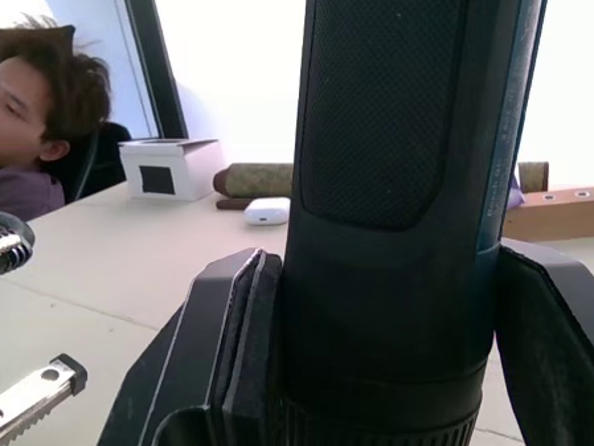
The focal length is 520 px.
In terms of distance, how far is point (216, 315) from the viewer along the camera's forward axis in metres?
0.070

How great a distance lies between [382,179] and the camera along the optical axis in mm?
74

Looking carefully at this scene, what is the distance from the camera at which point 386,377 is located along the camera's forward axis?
0.080 m

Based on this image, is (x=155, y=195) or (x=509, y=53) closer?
(x=509, y=53)

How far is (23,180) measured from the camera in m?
0.948

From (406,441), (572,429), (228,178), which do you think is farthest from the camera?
(228,178)

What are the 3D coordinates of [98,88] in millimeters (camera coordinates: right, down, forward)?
(-395, -269, 1064)

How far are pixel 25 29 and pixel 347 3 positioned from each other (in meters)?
1.139

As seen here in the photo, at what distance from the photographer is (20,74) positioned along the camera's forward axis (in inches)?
39.14

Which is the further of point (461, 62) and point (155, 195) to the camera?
point (155, 195)

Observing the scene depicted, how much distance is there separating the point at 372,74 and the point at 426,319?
0.036 meters

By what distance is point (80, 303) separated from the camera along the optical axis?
0.443 metres

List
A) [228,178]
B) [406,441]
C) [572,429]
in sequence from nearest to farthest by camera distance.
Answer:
[572,429], [406,441], [228,178]

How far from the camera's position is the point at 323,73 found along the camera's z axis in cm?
7.5

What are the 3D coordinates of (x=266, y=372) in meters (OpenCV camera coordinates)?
(-0.004, 0.018, 0.062)

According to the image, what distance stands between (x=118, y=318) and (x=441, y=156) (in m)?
0.386

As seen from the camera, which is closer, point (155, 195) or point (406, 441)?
point (406, 441)

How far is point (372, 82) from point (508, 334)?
45 millimetres

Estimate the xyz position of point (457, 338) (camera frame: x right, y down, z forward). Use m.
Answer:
(0.025, 0.018, 0.079)

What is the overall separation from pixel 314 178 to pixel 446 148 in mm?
20

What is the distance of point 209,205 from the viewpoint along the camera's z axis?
0.669m

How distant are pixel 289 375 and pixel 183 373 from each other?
1.16 inches

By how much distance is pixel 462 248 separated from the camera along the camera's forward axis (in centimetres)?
7.5
